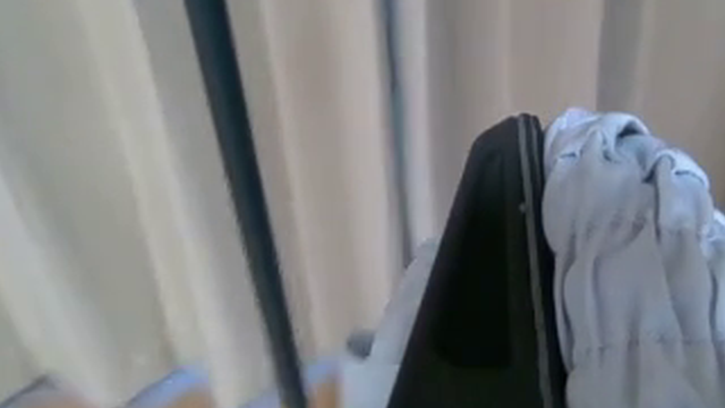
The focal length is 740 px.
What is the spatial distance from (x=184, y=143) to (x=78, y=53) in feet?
0.392

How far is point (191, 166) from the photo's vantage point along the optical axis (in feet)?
2.468

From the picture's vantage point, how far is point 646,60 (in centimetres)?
68.9

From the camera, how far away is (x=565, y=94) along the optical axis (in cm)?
68.7

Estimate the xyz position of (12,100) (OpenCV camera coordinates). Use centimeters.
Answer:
(-30.8, -9.4, 71.8)

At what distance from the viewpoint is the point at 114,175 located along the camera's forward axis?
0.764 metres

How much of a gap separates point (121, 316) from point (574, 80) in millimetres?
592

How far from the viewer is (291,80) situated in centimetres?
69.8

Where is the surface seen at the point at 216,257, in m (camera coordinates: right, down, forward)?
(-0.150, 0.055, 0.827)

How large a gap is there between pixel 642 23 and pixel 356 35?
269mm

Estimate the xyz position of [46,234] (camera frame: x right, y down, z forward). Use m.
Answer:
(-0.318, 0.030, 0.823)

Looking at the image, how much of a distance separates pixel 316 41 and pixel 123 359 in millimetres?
529

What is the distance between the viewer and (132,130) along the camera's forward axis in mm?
712

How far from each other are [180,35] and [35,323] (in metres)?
0.426

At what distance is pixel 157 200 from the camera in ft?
2.519

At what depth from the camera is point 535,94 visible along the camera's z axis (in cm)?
69.9

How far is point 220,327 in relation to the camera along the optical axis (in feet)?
2.930

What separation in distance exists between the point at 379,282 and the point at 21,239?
36.7 centimetres
